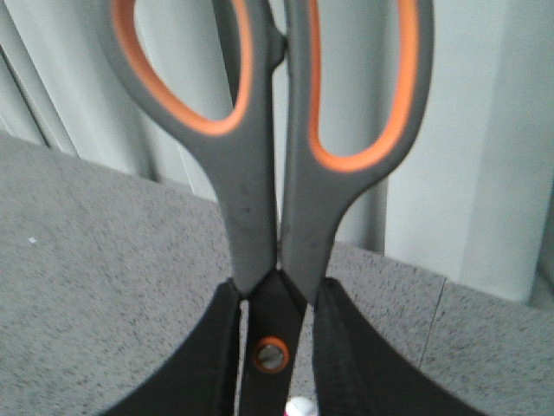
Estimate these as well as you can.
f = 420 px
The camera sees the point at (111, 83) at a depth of 47 cm.
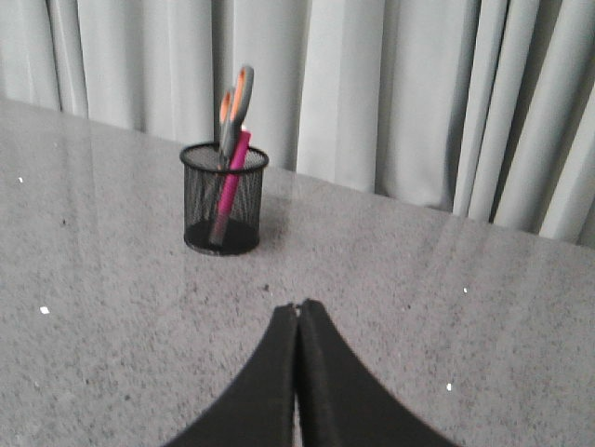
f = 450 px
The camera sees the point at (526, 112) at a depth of 59 cm.
